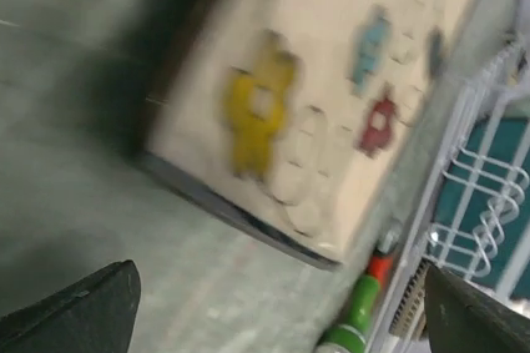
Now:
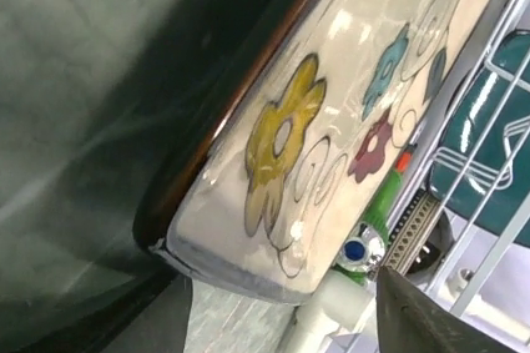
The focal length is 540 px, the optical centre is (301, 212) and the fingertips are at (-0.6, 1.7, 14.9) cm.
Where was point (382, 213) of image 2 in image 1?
[357, 322]
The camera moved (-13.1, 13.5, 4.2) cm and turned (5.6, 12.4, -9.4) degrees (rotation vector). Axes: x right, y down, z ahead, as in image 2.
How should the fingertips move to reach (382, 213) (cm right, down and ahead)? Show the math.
In image 1: (357, 322)
Lens distortion: small
Without the rotation = (357, 322) rotated by (-5.6, -12.4, 9.4) degrees = (216, 377)
Disparity in x = 216 - 382 = -166 px
Pixels from centre = 216 - 301 = -85 px
Depth = (focal length * move right - pixels from centre * move ahead) / disparity = (540 * (-13.1) - (-85) * 4.2) / (-166) = (-7074 - (-357)) / (-166) = -6717 / (-166) = 40.5 cm
Right of the camera = (x - centre x) * depth / focal length = (382 - 301) * 40.5 / 540 = 6.1 cm
Down from the camera = (y - centre y) * depth / focal length = (213 - 212) * 40.5 / 540 = 0.1 cm
From the fingertips = (right, down, depth) - fingertips = (6.1, 0.1, 40.5) - (-0.6, 1.7, 14.9) = (6.7, -1.6, 25.6) cm
Would closing now pinch that exact spot? no
